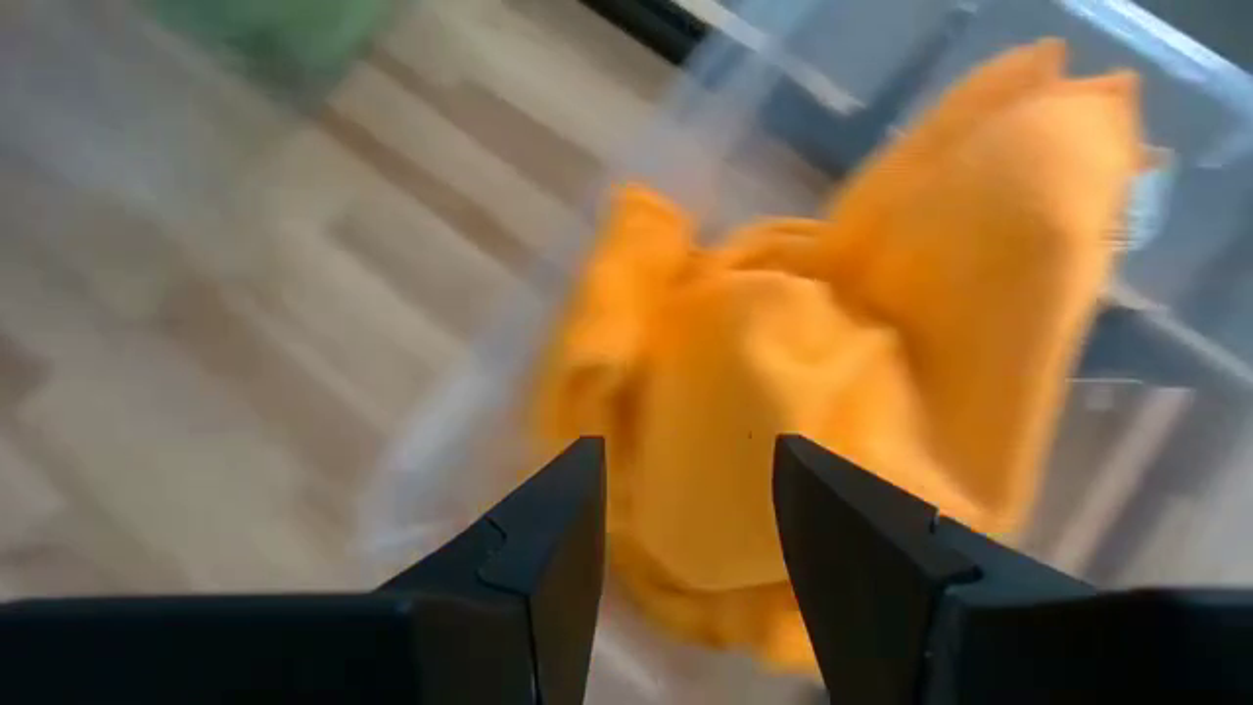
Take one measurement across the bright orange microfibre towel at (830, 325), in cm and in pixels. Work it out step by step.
Actual size: about 12.9 cm
Edge pixels: (598, 246), (1059, 403)
Size in the image = sqrt((1059 - 598)^2 + (403 - 246)^2) = 487 px
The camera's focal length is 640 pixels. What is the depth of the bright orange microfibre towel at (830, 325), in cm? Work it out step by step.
Depth = focal length * actual size / size in the image = 640 * 12.9 / 487 = 17.0 cm
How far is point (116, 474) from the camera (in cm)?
31.1
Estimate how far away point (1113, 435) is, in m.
0.304
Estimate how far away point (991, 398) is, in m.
0.169
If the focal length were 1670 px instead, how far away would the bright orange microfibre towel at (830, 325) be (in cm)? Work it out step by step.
Depth = focal length * actual size / size in the image = 1670 * 12.9 / 487 = 44.2 cm
